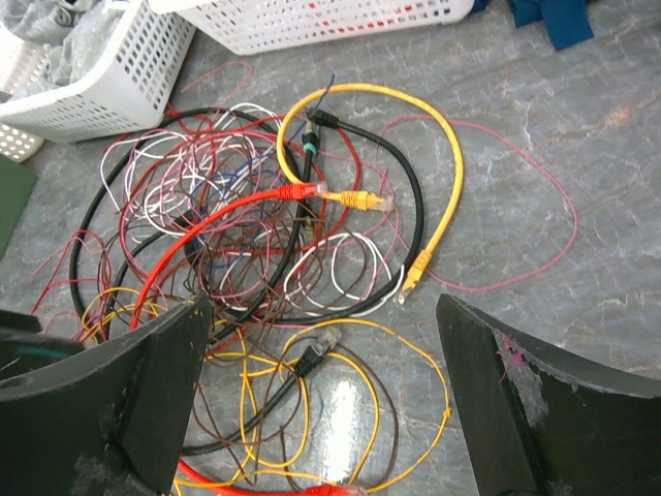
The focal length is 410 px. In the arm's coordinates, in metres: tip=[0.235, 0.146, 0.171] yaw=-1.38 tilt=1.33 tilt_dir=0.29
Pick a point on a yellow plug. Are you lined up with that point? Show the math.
Yellow plug: at (414, 274)
Where the gripper would land if it went straight down: (413, 367)
Error right in the image ≈ 0.010 m
Error up in the image ≈ 0.063 m
Image right, in the arm's axes = (cos(yaw), sin(yaw)) = (cos(-1.38), sin(-1.38)) = (0.190, -0.982)
Image up, in the arm's axes = (-sin(yaw), cos(yaw)) = (0.982, 0.190)
Move = error right × image right + error up × image up = 0.010 × (0.190, -0.982) + 0.063 × (0.982, 0.190) = (0.064, 0.002) m
Target = tip + move = (0.235, 0.146) + (0.064, 0.002) = (0.299, 0.148) m
Distance to move = √(0.064² + 0.002²) = 0.064 m
Lined up (within 0.02 m)? 0.064 ≥ 0.02, so no
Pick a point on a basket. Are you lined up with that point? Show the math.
Basket: at (249, 26)
Where the gripper would land if it went straight down: (413, 367)
Error right in the image ≈ -0.121 m
Error up in the image ≈ 0.340 m
Image right, in the arm's axes = (cos(yaw), sin(yaw)) = (cos(-1.38), sin(-1.38)) = (0.190, -0.982)
Image up, in the arm's axes = (-sin(yaw), cos(yaw)) = (0.982, 0.190)
Move = error right × image right + error up × image up = -0.121 × (0.190, -0.982) + 0.340 × (0.982, 0.190) = (0.311, 0.183) m
Target = tip + move = (0.235, 0.146) + (0.311, 0.183) = (0.546, 0.329) m
Distance to move = √(0.311² + 0.183²) = 0.361 m
Lined up (within 0.02 m)? 0.361 ≥ 0.02, so no
